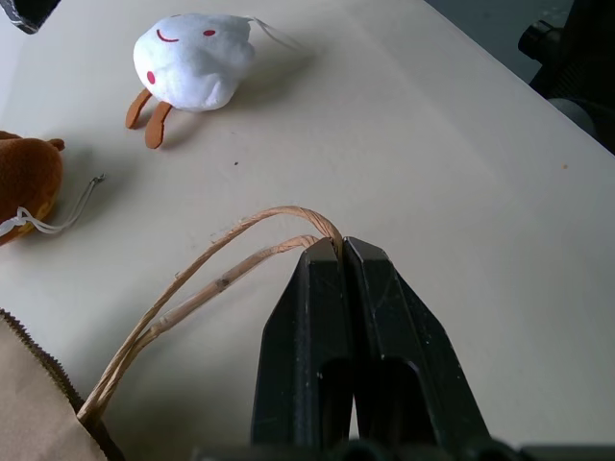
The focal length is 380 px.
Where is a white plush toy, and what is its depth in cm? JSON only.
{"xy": [193, 58], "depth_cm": 21.1}
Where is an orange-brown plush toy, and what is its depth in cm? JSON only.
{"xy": [31, 162], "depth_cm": 19.8}
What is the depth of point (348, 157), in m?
0.187
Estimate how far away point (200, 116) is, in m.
0.224
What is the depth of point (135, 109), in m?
0.235
